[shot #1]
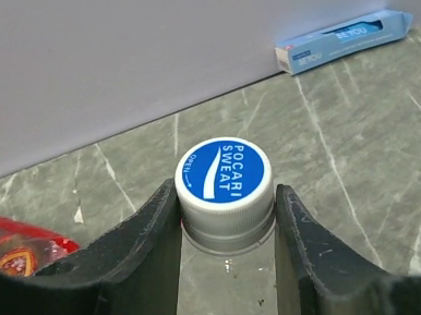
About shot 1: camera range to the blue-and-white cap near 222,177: 13cm
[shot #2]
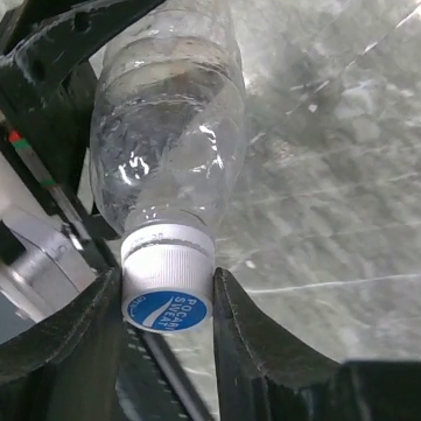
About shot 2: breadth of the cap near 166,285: 3cm
